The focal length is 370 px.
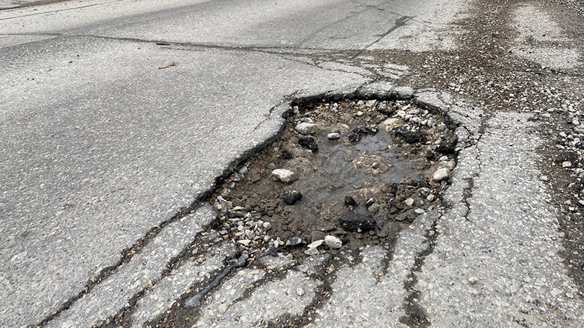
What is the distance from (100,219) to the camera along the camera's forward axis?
228 cm

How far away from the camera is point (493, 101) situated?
11.2 feet

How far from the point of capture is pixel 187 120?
3.37 metres

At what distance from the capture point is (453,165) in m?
2.71

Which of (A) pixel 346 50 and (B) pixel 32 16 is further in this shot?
(B) pixel 32 16

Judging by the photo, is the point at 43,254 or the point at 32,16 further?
the point at 32,16

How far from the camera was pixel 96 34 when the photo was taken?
586cm

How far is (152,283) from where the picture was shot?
188 cm

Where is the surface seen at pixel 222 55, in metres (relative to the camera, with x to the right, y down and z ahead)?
(-0.92, -1.45, 4.94)

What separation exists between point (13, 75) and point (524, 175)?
17.6 ft

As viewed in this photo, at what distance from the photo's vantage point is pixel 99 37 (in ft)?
18.7

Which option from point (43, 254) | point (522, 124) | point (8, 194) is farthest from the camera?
point (522, 124)

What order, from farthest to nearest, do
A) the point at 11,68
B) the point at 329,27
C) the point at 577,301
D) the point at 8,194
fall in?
the point at 329,27
the point at 11,68
the point at 8,194
the point at 577,301

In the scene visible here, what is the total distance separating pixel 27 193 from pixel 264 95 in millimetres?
2158

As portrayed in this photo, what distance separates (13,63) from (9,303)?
4096 mm

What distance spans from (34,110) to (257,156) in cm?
240

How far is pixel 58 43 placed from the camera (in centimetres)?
541

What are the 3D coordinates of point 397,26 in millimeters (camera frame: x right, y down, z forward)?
(1652, -2148, 5781)

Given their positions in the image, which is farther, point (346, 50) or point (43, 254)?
point (346, 50)

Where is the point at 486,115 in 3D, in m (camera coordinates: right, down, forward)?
(1.67, -0.41, 3.20)

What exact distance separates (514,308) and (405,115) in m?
2.09

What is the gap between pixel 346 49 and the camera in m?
4.93

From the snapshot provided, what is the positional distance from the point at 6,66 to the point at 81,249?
3896 millimetres
